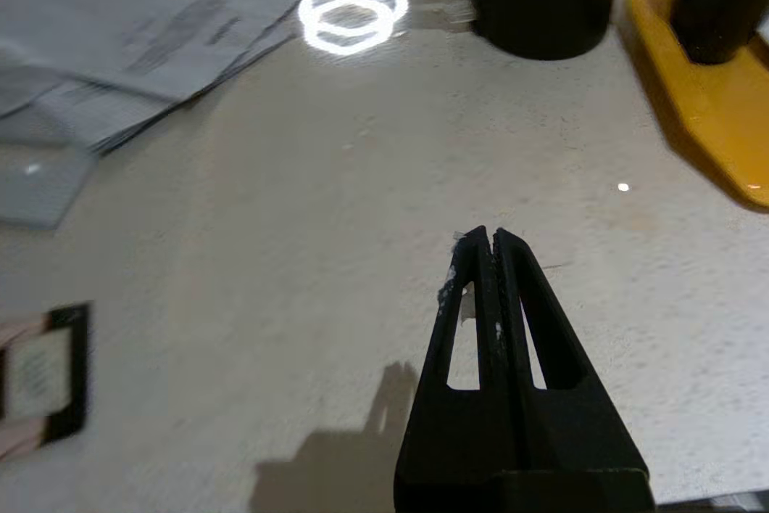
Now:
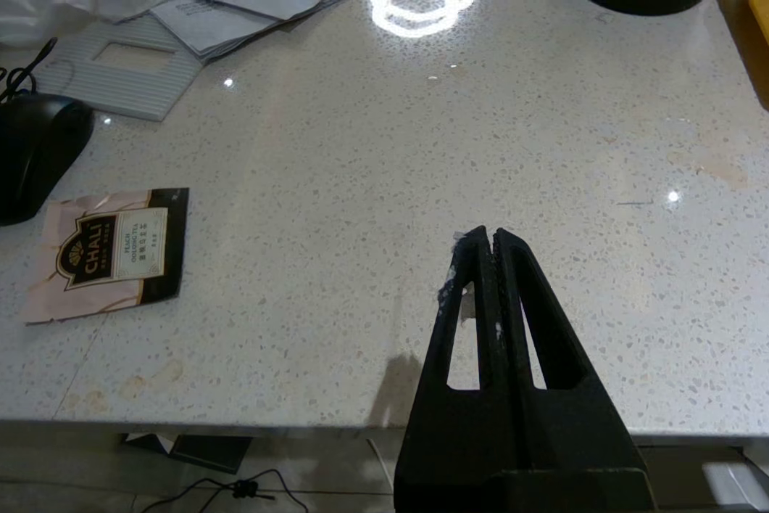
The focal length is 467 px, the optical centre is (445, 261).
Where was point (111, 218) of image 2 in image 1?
[0, 354]
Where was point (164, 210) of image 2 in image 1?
[64, 331]
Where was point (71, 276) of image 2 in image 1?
out of view
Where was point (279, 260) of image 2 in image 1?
[194, 374]
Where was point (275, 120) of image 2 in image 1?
[179, 214]
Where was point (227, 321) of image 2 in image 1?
[143, 451]
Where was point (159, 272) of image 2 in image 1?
[64, 402]
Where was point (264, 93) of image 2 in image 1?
[166, 184]
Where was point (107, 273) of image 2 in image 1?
[2, 415]
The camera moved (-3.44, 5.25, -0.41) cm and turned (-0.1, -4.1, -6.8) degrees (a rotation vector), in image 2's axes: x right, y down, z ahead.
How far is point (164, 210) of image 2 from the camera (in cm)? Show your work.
Match in image 1: (64, 331)
Lens distortion: small
Corrected for the turn = (64, 331) rotated by (0.1, 4.1, 6.8) degrees = (112, 285)
Shift in y = 285 − 210 = 75 px
Pixels from centre = 285 − 261 = 24 px
Depth = (focal length × move down − pixels from centre × move ahead) ÷ shift = (467 × 5.25 − 24 × (-0.41)) ÷ 75 = (2451.75 − (-9.84)) ÷ 75 = 2461.59 ÷ 75 = 32.8 cm
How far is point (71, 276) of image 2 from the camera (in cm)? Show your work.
Match in image 1: out of view, so can't triangulate
Estimated depth ≈ 29.8 cm
